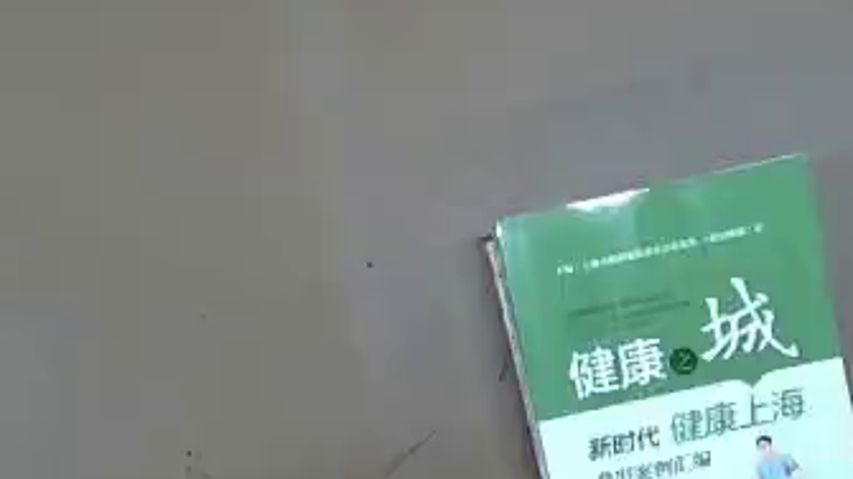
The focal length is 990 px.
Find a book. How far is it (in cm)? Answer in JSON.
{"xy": [665, 309], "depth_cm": 53.9}
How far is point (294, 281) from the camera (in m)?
0.583
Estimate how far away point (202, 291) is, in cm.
58.3
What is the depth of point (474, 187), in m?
0.580
